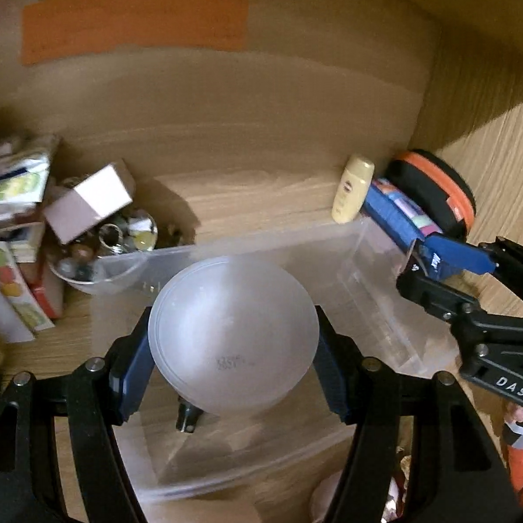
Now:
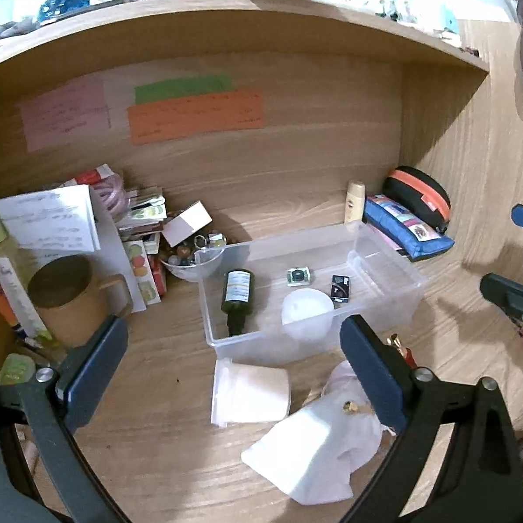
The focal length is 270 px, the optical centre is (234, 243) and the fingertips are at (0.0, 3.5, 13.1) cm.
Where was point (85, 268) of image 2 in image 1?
out of view
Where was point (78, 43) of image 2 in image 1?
out of view
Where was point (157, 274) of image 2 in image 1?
[40, 291]
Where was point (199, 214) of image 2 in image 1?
[109, 190]
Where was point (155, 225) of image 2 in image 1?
[21, 216]
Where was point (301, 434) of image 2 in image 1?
out of view
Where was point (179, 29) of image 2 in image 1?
out of view
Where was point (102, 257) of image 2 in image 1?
out of view
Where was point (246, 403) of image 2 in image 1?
out of view
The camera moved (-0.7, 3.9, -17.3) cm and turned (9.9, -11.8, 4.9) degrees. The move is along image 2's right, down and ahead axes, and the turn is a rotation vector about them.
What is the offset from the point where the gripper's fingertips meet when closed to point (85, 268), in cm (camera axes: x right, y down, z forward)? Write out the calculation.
In image 1: out of view, so can't triangulate
Depth by eye ≈ 28.7 cm
Right of the camera ≈ -17.7 cm
Down from the camera ≈ 3.0 cm
From the fingertips = (right, down, depth) - fingertips = (-17.7, 3.0, 28.7) - (0.0, 3.5, 13.1) = (-17.7, -0.5, 15.6) cm
Would closing now pinch that exact spot? no
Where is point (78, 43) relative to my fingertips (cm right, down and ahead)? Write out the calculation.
In image 1: out of view, so can't triangulate
Depth by eye ≈ 14.9 cm
Right of the camera ≈ -12.9 cm
Down from the camera ≈ -16.6 cm
From the fingertips = (right, down, depth) - fingertips = (-12.9, -16.6, 14.9) - (0.0, 3.5, 13.1) = (-12.9, -20.1, 1.8) cm
Would closing now pinch that exact spot? no
